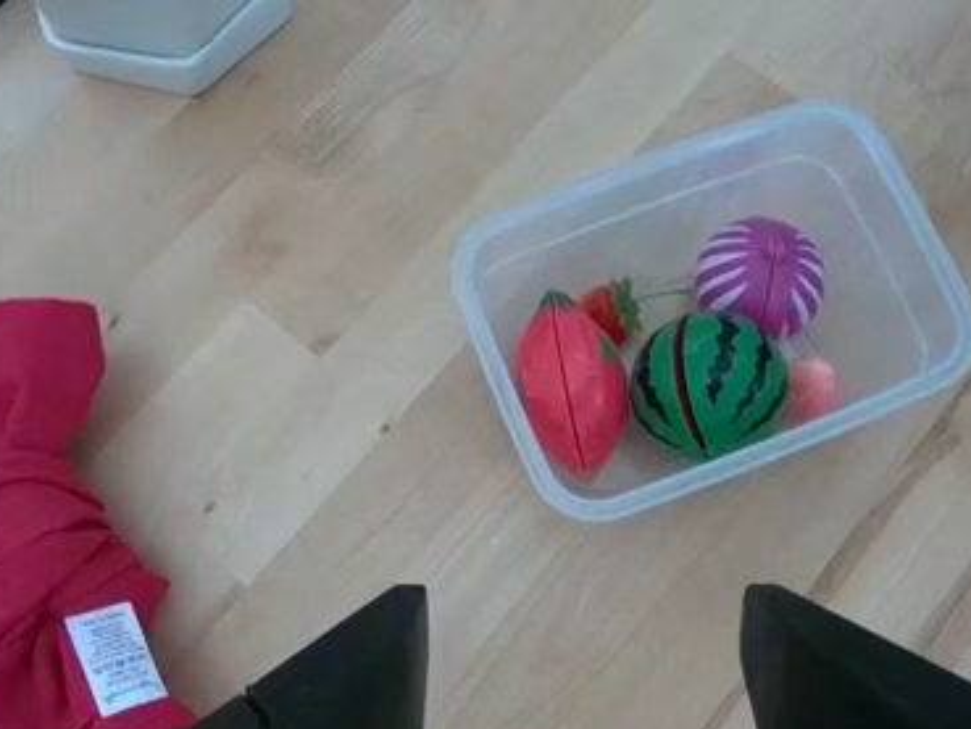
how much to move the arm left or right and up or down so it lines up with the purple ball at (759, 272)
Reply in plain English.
Just 3.5 in right and 0.7 in up.
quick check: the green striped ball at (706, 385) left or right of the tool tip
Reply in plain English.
For the green striped ball at (706, 385), it's right.
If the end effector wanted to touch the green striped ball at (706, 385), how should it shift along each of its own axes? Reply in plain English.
Shift 2.4 in right, 0.8 in down and 8.7 in forward.
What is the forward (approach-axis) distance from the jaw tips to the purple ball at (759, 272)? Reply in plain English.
It's 10.4 in.
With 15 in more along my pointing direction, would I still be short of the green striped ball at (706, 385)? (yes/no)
no
